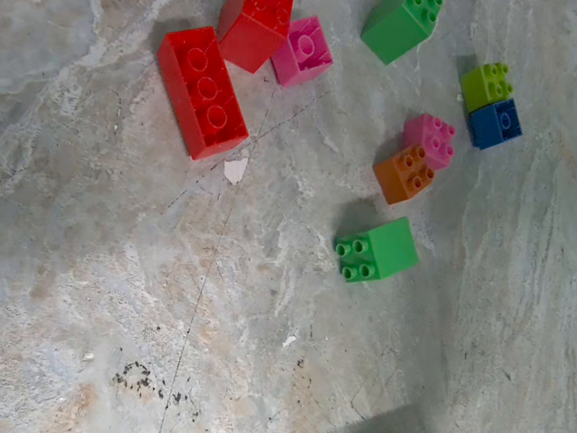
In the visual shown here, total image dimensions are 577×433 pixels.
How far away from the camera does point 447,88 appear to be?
43.0 cm

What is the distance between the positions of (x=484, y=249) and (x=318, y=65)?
0.752 feet

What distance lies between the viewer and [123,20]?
0.819 feet

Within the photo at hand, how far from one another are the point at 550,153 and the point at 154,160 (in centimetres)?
44.1

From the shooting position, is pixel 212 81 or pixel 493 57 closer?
pixel 212 81

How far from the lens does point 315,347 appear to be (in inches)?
11.27

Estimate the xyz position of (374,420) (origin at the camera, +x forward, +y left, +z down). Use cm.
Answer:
(30.6, -6.2, 14.2)

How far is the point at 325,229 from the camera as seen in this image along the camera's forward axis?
312mm

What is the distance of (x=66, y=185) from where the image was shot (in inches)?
8.10

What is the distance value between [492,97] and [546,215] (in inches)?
5.62

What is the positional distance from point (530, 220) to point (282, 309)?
0.310m

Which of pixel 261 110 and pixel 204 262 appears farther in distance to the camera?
pixel 261 110

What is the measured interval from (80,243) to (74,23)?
0.389ft

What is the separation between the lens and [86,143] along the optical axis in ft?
0.714

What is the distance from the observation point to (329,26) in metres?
0.356

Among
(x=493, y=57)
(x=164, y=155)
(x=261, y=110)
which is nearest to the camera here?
(x=164, y=155)

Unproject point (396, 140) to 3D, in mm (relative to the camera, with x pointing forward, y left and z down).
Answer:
(378, -83, -55)

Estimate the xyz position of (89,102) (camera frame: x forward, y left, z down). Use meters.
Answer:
(0.223, 0.114, -0.061)

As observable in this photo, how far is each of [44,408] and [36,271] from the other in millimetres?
67

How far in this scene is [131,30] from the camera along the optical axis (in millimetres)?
251

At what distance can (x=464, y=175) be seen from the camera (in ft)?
1.384

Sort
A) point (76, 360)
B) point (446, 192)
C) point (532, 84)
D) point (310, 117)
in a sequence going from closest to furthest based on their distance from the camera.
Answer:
point (76, 360), point (310, 117), point (446, 192), point (532, 84)

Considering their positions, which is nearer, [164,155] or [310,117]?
[164,155]
